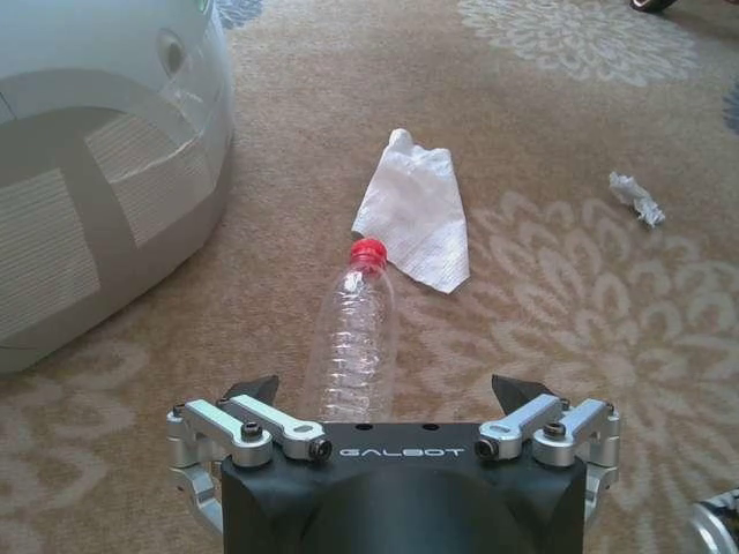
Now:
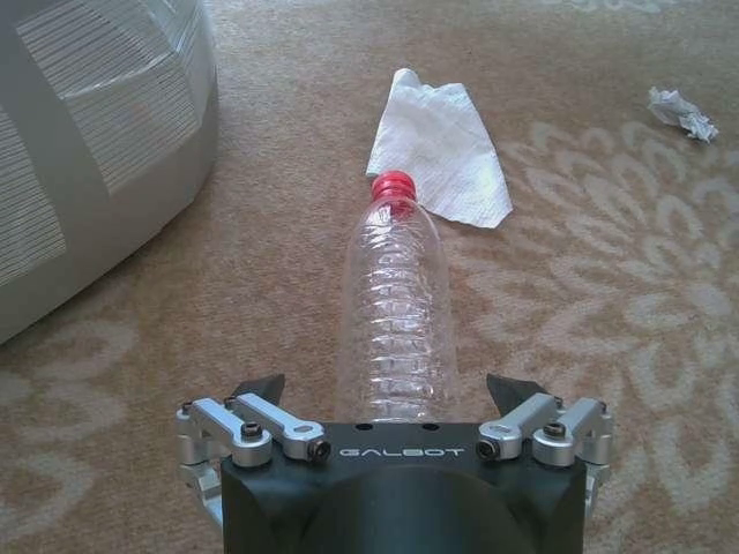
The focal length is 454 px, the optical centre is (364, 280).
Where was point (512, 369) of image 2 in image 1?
[443, 416]
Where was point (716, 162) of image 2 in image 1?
[657, 244]
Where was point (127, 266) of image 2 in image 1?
[144, 295]
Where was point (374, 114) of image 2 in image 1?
[368, 171]
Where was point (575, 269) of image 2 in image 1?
[513, 334]
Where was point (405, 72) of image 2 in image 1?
[400, 133]
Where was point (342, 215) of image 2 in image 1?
[326, 266]
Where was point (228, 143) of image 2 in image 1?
[238, 188]
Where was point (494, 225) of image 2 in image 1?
[450, 290]
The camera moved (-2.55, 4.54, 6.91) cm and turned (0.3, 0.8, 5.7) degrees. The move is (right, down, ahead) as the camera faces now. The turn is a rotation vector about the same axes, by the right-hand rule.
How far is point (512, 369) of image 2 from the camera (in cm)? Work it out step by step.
Match in image 1: (443, 416)
Lens distortion: small
With the camera's turn undone = (443, 416) rotated by (-0.3, -0.8, -5.7) degrees = (450, 410)
Shift in x = 450 - 512 = -62 px
Pixels from centre = 450 - 364 = 86 px
Depth = (focal length * move right - pixels from centre * move ahead) / shift = (454 * (-2.55) - 86 * 6.91) / (-62) = (-1157.7 - 594.26) / (-62) = -1751.96 / (-62) = 28.3 cm
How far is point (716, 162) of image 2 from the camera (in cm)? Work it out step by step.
Match in image 1: (657, 244)
Lens distortion: small
With the camera's turn undone = (657, 244) rotated by (-0.3, -0.8, -5.7) degrees = (643, 218)
Shift in x = 643 - 716 = -73 px
Pixels from centre = 643 - 364 = 279 px
Depth = (focal length * move right - pixels from centre * move ahead) / shift = (454 * (-2.55) - 279 * 6.91) / (-73) = (-1157.7 - 1927.89) / (-73) = -3085.59 / (-73) = 42.3 cm
